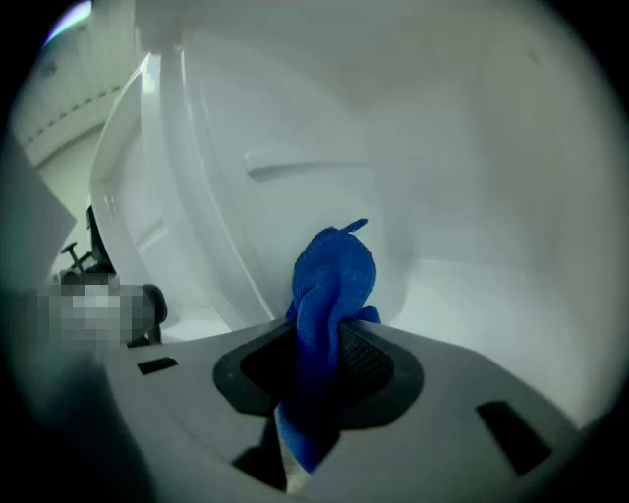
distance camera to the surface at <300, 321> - 10 centimetres
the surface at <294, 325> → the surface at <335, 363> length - 4 centimetres
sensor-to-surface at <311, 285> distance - 10 centimetres
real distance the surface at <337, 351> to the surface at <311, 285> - 5 centimetres
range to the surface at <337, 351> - 9 centimetres
